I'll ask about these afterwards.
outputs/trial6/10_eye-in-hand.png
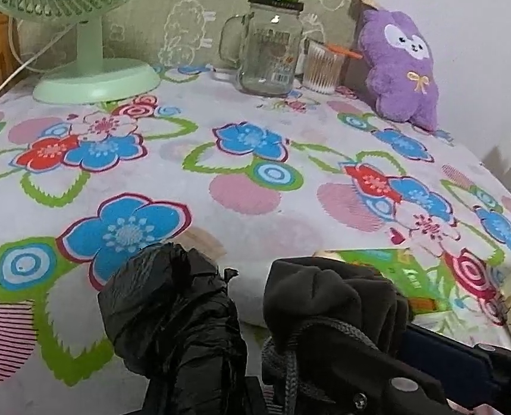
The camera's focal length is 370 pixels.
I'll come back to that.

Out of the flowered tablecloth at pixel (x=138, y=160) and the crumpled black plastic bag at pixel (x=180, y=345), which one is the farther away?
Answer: flowered tablecloth
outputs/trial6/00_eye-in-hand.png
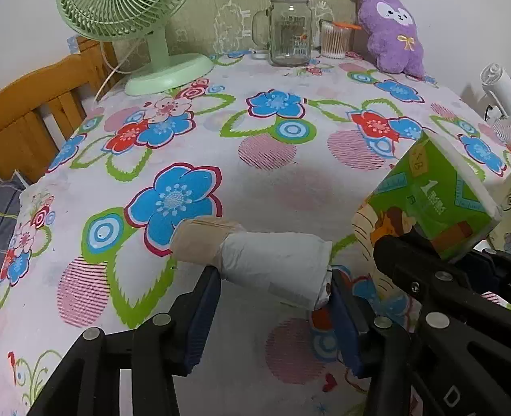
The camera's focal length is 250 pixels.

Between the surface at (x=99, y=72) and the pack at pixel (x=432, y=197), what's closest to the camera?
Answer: pack at pixel (x=432, y=197)
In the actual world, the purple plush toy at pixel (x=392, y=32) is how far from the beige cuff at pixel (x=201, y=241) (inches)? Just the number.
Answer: 20.1
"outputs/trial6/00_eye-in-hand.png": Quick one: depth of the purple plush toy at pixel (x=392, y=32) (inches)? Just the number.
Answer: 13.3
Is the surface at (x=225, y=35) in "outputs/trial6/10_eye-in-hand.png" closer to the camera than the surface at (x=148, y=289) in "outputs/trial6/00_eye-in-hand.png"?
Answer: no
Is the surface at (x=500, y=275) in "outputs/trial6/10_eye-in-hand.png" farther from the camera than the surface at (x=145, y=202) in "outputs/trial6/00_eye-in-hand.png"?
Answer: yes
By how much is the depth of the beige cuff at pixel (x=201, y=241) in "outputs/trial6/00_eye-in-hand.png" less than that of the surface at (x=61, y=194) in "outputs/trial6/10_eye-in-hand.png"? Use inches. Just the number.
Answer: 4.7
